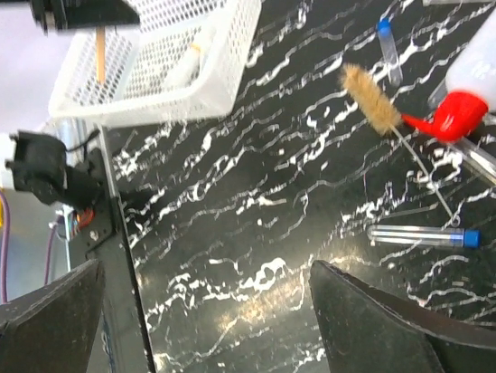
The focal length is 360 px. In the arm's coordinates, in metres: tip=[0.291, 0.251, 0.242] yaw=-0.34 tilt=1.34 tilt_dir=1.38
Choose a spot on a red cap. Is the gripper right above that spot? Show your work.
Red cap: at (461, 112)
Going straight down, the gripper lands at: (343, 328)
Error right in the picture ≈ 0.132 m
Error up in the picture ≈ 0.156 m
Picture right, in the arm's axes = (cos(yaw), sin(yaw)) = (cos(-0.34), sin(-0.34)) = (0.943, -0.333)
Picture up, in the arm's axes = (-sin(yaw), cos(yaw)) = (0.333, 0.943)
Move = error right × picture right + error up × picture up = 0.132 × (0.943, -0.333) + 0.156 × (0.333, 0.943) = (0.176, 0.103) m
Goal = tip + move = (0.291, 0.251) + (0.176, 0.103) = (0.467, 0.354) m
Length of the move = √(0.176² + 0.103²) = 0.204 m
Lined up (within 0.02 m)? 0.204 ≥ 0.02, so no
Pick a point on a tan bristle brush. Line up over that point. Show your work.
Tan bristle brush: at (376, 106)
Going straight down, the gripper lands at: (343, 328)
Error right in the picture ≈ 0.072 m
Error up in the picture ≈ 0.210 m
Picture right, in the arm's axes = (cos(yaw), sin(yaw)) = (cos(-0.34), sin(-0.34)) = (0.943, -0.333)
Picture up, in the arm's axes = (-sin(yaw), cos(yaw)) = (0.333, 0.943)
Move = error right × picture right + error up × picture up = 0.072 × (0.943, -0.333) + 0.210 × (0.333, 0.943) = (0.138, 0.174) m
Goal = tip + move = (0.291, 0.251) + (0.138, 0.174) = (0.429, 0.425) m
Length of the move = √(0.138² + 0.174²) = 0.222 m
Already lined up (within 0.02 m)? 0.222 ≥ 0.02, so no
